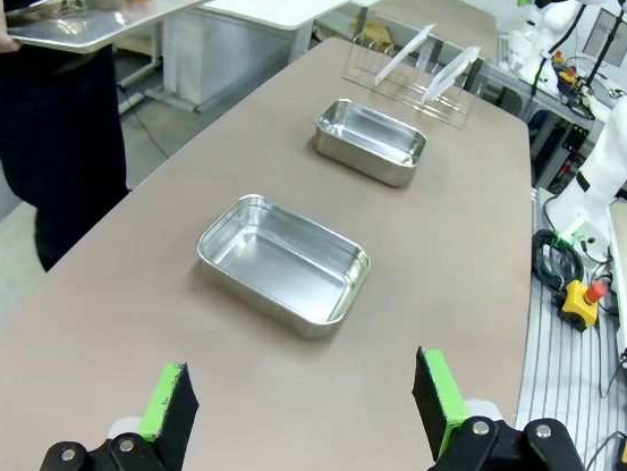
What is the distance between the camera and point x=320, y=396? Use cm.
41.7
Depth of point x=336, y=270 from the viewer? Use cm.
52.9
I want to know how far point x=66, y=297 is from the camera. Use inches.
16.6
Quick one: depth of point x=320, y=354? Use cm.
45.2
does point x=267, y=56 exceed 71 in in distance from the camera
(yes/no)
yes
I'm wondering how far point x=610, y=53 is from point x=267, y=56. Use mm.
2416
